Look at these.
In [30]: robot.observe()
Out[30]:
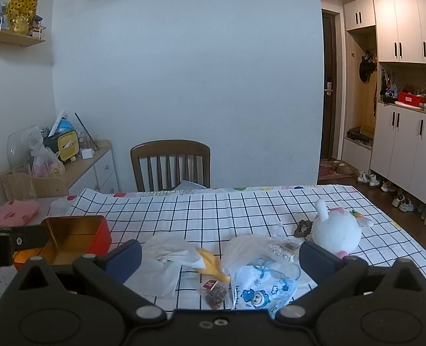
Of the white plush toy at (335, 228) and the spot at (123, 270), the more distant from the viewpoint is the white plush toy at (335, 228).
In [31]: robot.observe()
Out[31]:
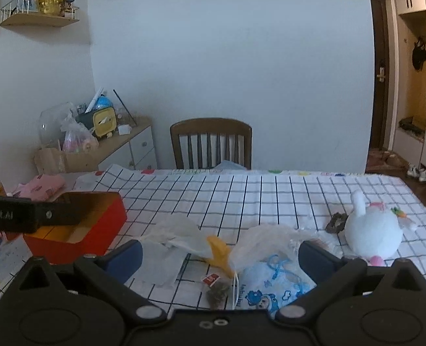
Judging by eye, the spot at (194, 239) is 0.38m from the camera.
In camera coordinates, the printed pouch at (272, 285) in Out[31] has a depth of 0.30m.
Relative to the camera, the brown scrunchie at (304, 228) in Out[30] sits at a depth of 0.53m.
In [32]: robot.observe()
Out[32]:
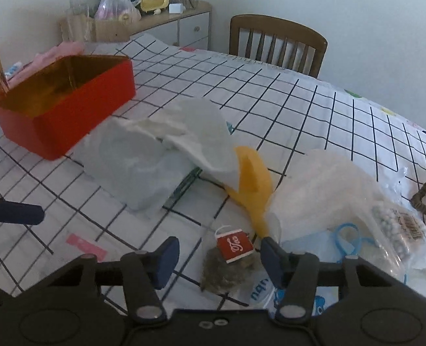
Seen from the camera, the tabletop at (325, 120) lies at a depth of 0.34m.
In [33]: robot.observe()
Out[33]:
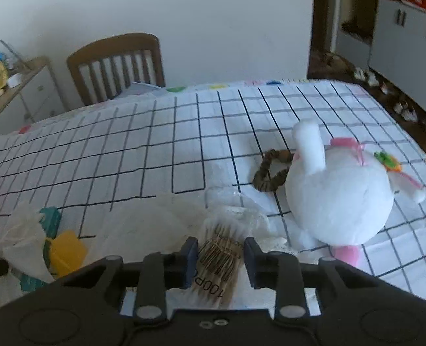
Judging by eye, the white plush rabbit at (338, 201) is 0.17m from the camera.
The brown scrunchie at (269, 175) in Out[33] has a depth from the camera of 0.28m.
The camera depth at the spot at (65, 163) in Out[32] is 0.25m.
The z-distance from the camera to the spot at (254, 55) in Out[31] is 1.15m.
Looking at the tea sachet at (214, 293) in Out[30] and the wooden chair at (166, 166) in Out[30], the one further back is the wooden chair.
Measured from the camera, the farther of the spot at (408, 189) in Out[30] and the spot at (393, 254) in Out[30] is the spot at (408, 189) in Out[30].
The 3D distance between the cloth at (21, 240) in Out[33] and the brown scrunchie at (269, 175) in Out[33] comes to 0.30m.
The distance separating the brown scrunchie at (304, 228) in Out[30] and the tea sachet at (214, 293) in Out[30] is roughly 0.27m.
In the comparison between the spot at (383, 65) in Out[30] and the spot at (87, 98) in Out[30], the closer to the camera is the spot at (87, 98) in Out[30].
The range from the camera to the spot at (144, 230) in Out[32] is 0.20m.
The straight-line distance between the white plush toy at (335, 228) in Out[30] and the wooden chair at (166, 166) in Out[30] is 1.08m.
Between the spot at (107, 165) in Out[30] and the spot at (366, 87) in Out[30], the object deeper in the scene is the spot at (366, 87) in Out[30].
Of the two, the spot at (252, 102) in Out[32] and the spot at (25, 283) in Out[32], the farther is the spot at (252, 102) in Out[32].
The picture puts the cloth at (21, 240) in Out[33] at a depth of 0.20m.
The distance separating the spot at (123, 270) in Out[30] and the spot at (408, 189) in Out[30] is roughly 2.60m.
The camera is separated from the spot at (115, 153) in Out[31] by 0.96m.
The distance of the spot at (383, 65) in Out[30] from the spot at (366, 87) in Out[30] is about 0.62m.
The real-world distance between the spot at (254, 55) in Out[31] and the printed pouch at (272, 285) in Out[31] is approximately 1.15m.
